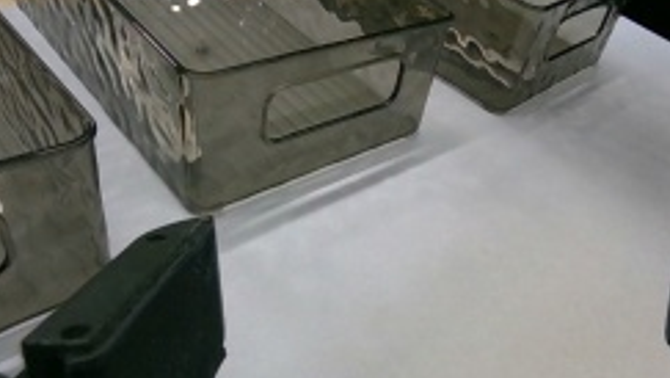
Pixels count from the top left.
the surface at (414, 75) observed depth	0.32 meters
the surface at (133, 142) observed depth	0.31 meters
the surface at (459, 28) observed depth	0.39 meters
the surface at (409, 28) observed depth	0.29 meters
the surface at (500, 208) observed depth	0.32 meters
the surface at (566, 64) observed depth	0.42 meters
